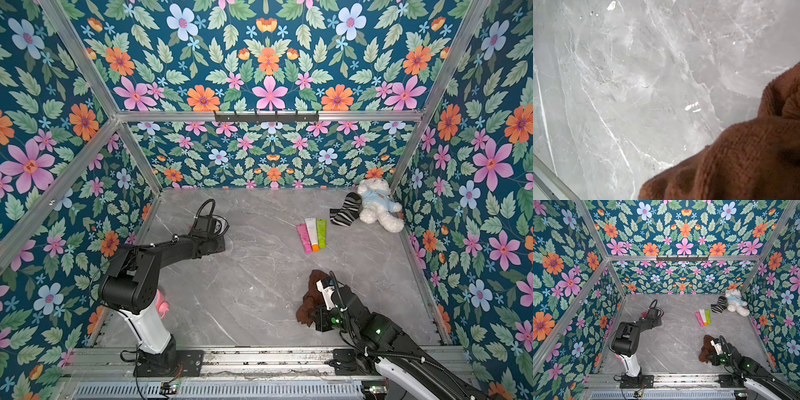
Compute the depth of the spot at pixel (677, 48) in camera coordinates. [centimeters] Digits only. 19.9
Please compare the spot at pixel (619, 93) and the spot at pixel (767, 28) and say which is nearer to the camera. spot at pixel (767, 28)
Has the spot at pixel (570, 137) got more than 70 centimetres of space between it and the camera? No.
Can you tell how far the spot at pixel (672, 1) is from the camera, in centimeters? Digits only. 21.0
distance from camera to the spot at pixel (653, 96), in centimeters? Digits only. 20.9
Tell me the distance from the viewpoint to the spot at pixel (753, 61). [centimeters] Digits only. 15.7
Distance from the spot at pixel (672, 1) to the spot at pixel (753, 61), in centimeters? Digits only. 9.1
